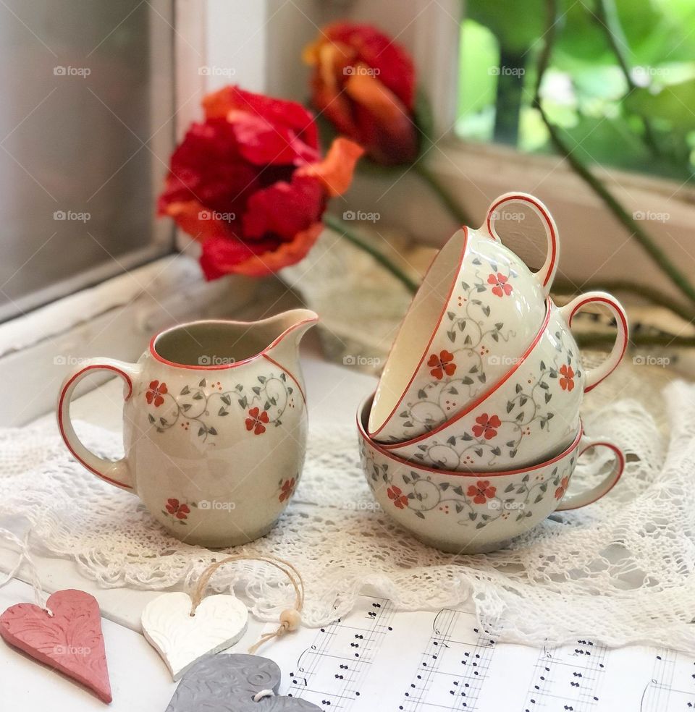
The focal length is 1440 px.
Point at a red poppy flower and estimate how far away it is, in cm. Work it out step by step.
Pixel: (253, 183)
Opposite edges: (203, 270), (300, 105)
Size in pixels = sqrt((300 - 203)**2 + (270 - 105)**2) = 191 px
Physical size ~ 9.9 cm
Depth = focal length * physical size / size in pixels = 1440 * 9.9 / 191 = 74.6 cm
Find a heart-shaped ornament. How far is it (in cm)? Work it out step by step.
Pixel: (192, 629)
Opposite edges: (145, 637), (247, 616)
Size in pixels = sqrt((247 - 145)**2 + (637 - 616)**2) = 104 px
Physical size ~ 4.2 cm
Depth = focal length * physical size / size in pixels = 1440 * 4.2 / 104 = 58.2 cm
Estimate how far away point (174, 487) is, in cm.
60.7
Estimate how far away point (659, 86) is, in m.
0.80
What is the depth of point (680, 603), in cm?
59.1
